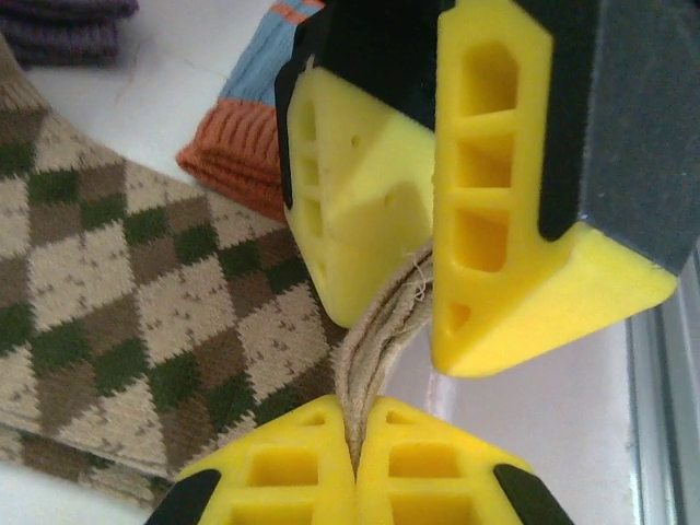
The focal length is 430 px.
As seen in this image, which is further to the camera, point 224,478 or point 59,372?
point 59,372

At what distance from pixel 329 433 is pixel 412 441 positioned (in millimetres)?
14

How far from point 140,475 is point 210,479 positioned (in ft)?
0.173

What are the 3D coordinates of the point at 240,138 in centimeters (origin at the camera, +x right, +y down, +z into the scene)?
(-3.6, -4.1, 14.2)

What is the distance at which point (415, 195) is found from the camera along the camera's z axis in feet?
0.394

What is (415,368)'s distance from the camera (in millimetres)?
139

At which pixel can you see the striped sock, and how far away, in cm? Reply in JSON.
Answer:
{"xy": [235, 164], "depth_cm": 14.1}

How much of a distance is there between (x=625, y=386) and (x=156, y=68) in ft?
0.720

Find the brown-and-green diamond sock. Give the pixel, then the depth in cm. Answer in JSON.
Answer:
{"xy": [121, 296], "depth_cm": 11.6}

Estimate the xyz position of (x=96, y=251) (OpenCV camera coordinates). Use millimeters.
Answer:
(-72, -3, 120)

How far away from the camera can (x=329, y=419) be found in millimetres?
81

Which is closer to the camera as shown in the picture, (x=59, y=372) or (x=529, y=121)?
(x=529, y=121)

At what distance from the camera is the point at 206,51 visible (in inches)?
7.13

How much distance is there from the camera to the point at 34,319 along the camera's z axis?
0.106 meters

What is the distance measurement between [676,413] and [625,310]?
0.141 m

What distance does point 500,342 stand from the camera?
0.230 feet

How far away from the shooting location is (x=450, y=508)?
59 mm

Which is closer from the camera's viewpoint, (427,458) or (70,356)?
(427,458)

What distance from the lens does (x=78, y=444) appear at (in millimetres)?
96
